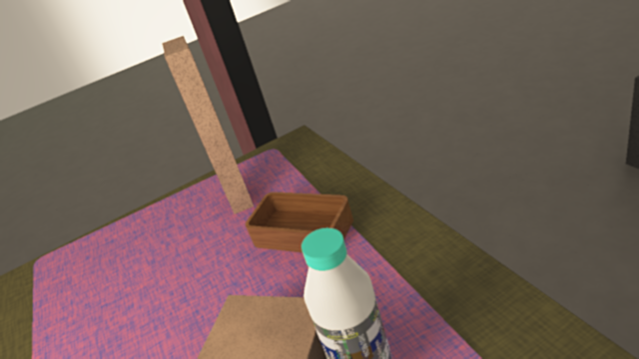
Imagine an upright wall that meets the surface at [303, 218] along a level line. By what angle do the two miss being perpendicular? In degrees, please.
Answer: 0
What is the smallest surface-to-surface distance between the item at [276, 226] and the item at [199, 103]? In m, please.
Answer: 0.04
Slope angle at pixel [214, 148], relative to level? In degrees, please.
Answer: 90
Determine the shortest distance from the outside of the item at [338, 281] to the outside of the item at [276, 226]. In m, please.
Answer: 0.13
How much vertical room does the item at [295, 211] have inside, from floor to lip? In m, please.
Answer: 0.03
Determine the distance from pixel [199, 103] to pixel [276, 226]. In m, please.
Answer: 0.18
